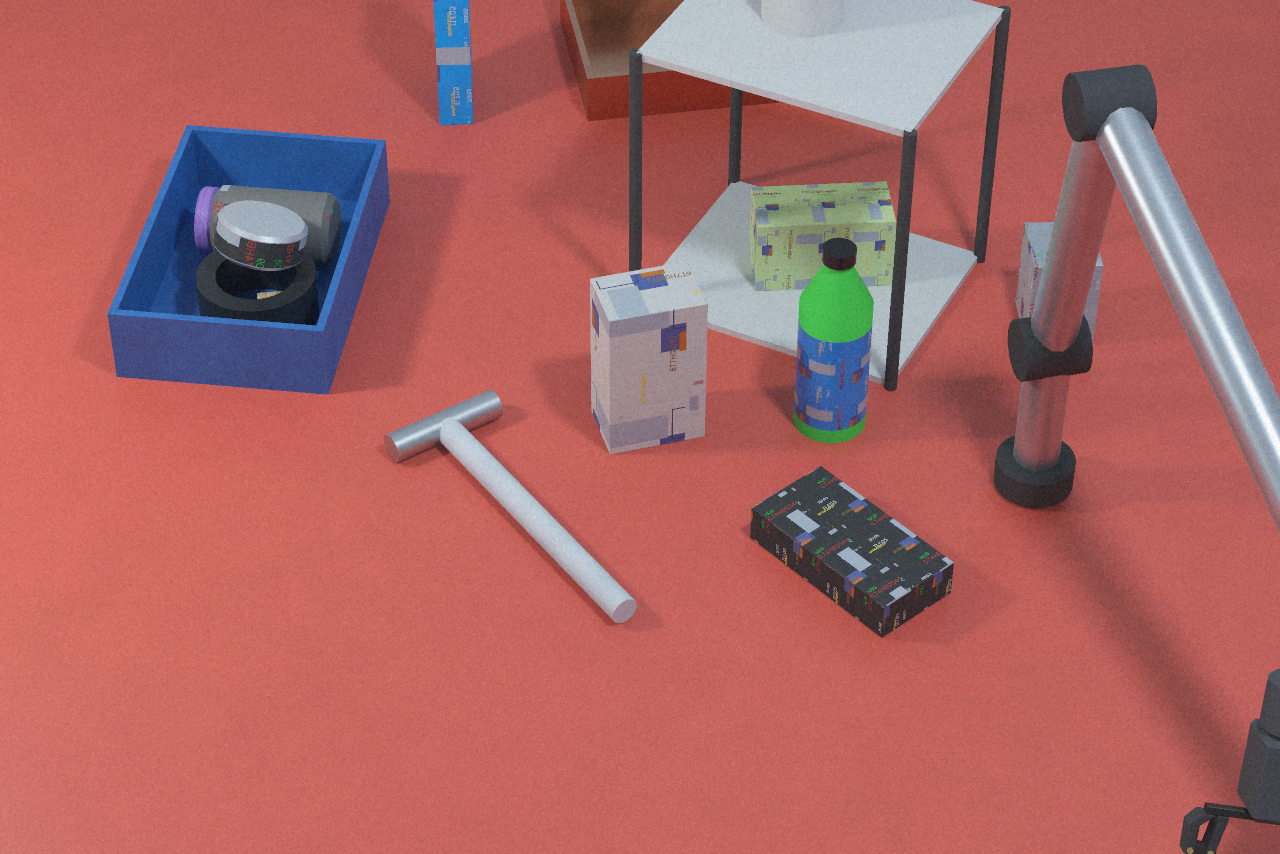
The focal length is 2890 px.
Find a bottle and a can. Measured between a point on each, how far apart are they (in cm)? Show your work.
Bottle: pixel (833, 348), depth ≈ 253.8 cm
Can: pixel (260, 235), depth ≈ 266.8 cm
Gap across the image ≈ 53.2 cm
Depth gap = 266.8 - 253.8 = 13.0 cm
Total distance = sqrt(gap across the image^2 + depth gap^2) = sqrt(53.2^2 + 13.0^2) = 54.8 cm
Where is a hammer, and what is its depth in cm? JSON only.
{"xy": [509, 493], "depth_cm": 252.3}
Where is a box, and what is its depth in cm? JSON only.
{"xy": [814, 220], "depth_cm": 272.2}
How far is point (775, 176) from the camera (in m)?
2.918
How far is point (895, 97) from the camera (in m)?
2.520
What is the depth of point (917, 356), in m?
2.704
